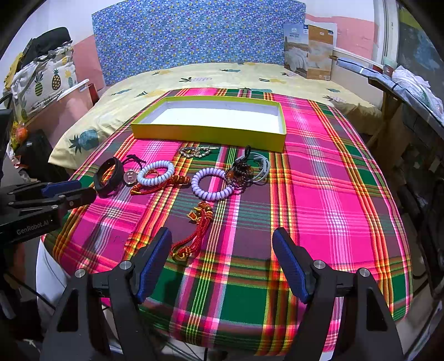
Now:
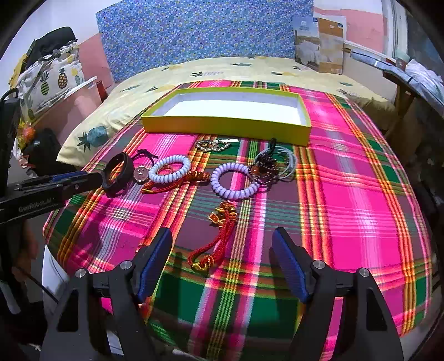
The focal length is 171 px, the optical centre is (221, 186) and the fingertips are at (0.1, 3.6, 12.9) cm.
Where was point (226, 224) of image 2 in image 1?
[202, 221]
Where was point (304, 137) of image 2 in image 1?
[279, 144]
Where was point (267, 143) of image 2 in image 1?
[244, 150]
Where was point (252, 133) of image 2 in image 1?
[232, 140]
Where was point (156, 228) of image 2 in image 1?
[143, 225]
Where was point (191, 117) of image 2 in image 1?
[176, 125]
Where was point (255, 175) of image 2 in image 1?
[230, 179]
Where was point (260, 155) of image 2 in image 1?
[236, 161]
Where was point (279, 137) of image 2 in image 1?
[256, 145]
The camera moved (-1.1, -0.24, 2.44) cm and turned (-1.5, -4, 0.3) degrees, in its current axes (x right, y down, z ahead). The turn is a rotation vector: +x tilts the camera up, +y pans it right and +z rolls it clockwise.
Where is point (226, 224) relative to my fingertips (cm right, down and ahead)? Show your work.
Same point in image 1: (202, 221)
Lens distortion: small
Without the rotation = (202, 221) rotated by (1.5, 4, -0.3) degrees = (214, 216)
Shift in x = 214 - 226 = -12 px
Pixels from centre = 214 - 221 = -7 px
Depth = (focal length * move right - pixels from centre * move ahead) / shift = (171 * (-1.1) - (-7) * 2.44) / (-12) = (-188.1 - (-17.08)) / (-12) = -171.02 / (-12) = 14.3 cm
Right of the camera = (x - centre x) * depth / focal length = (226 - 221) * 14.3 / 171 = 0.4 cm
Down from the camera = (y - centre y) * depth / focal length = (224 - 186) * 14.3 / 171 = 3.2 cm
From the fingertips = (right, down, depth) - fingertips = (0.4, 3.2, 14.3) - (0.1, 3.6, 12.9) = (0.3, -0.4, 1.4) cm
If I closed now, would that point be between the fingertips? maybe
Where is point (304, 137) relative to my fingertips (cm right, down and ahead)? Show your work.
Same point in image 1: (279, 144)
Lens distortion: too large to triangulate
Estimated depth: about 21.5 cm
Right of the camera: about 11.8 cm
Down from the camera: about -7.0 cm
From the fingertips = (right, down, depth) - fingertips = (11.8, -7.0, 21.5) - (0.1, 3.6, 12.9) = (11.7, -10.6, 8.6) cm
If I closed now, would that point be between the fingertips? no
